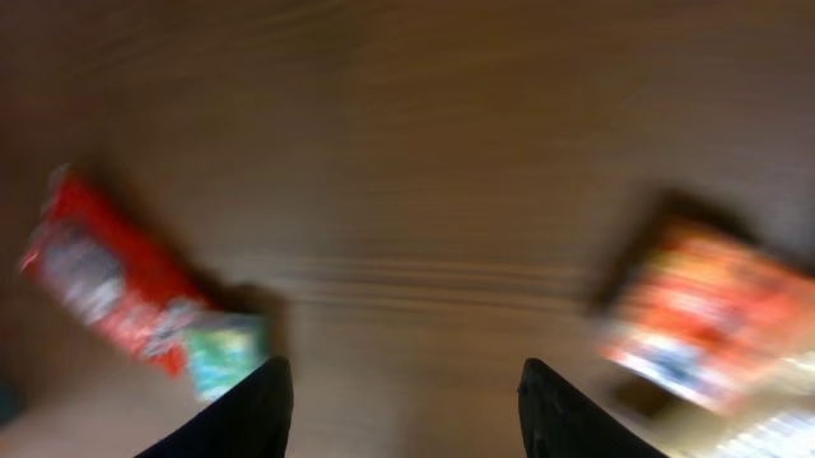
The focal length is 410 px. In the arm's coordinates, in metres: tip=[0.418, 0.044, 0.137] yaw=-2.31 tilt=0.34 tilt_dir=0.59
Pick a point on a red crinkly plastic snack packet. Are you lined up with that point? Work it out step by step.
Red crinkly plastic snack packet: at (115, 277)
Where the gripper would land: (493, 205)
Error right in the image ≈ -0.281 m
Error up in the image ≈ -0.081 m
Image right, in the arm's axes = (cos(yaw), sin(yaw)) = (cos(-2.31), sin(-2.31)) = (-0.674, -0.739)
Image up, in the arm's axes = (-sin(yaw), cos(yaw)) = (0.739, -0.674)
Move = error right × image right + error up × image up = -0.281 × (-0.674, -0.739) + (-0.081) × (0.739, -0.674) = (0.130, 0.262) m
Goal = tip + move = (0.418, 0.044) + (0.130, 0.262) = (0.548, 0.306) m
Distance to move = √(0.130² + 0.262²) = 0.292 m
Lined up (within 0.02 m)? 0.292 ≥ 0.02, so no
